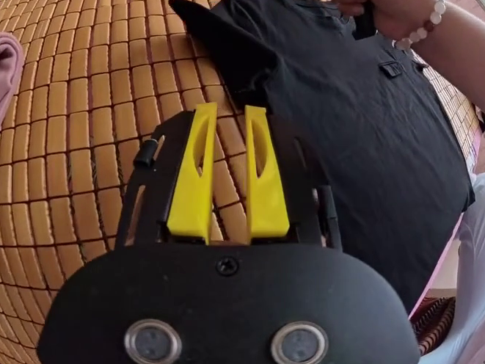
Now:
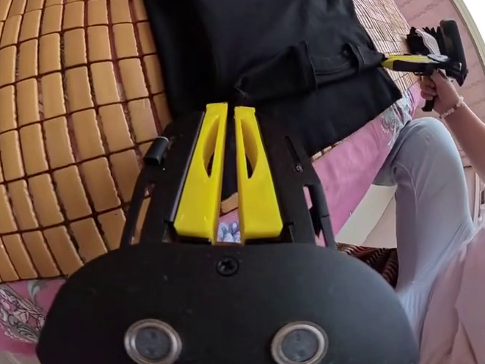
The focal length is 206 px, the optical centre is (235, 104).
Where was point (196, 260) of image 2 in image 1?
on the gripper
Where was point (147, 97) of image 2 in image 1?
hidden
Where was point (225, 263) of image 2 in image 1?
on the gripper
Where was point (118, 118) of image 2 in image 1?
hidden
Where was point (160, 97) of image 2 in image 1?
hidden
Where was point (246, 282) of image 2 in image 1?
on the gripper
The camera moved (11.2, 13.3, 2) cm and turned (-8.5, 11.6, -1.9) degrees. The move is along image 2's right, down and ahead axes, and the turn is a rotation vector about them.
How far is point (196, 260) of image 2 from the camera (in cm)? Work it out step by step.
Same point in image 1: it moves with the camera, so can't triangulate
Depth: about 4.6 cm
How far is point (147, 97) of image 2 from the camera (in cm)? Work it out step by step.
Same point in image 1: hidden, so can't triangulate
Depth: about 17.6 cm
